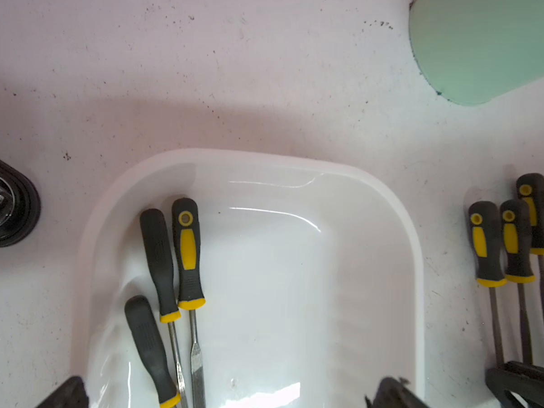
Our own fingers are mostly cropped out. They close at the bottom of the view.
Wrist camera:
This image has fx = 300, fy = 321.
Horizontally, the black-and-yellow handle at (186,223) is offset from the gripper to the left.
